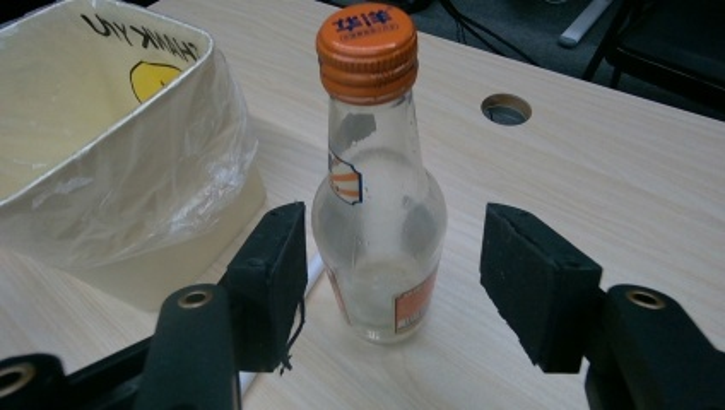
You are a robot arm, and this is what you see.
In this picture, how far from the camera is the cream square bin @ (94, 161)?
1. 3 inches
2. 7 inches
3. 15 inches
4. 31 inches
2. 7 inches
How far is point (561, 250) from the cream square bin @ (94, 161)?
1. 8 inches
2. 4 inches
1. 8 inches
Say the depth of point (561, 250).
3 inches
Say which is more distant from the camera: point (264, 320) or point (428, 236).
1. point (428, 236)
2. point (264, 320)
1. point (428, 236)
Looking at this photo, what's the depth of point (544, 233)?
3 inches
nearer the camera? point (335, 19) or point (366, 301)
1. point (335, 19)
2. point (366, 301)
1. point (335, 19)
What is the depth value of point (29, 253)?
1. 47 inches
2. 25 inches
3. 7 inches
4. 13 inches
3. 7 inches
